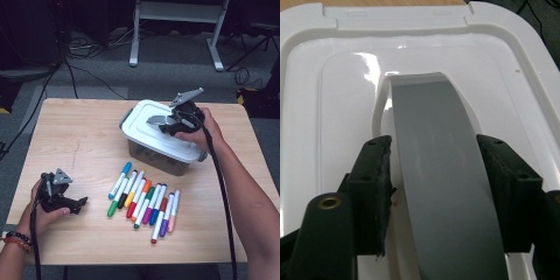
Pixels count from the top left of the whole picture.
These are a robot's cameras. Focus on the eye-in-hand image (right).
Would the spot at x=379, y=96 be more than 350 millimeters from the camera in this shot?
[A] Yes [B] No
B
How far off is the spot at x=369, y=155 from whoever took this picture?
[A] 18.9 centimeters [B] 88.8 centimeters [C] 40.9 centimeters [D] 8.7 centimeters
D
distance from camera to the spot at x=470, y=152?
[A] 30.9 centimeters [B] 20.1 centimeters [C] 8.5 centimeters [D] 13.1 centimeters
C
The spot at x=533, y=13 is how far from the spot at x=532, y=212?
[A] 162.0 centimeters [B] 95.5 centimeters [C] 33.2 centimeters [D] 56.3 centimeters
A
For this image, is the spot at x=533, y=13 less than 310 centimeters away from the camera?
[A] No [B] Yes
B
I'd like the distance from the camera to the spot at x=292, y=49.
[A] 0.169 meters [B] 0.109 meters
A
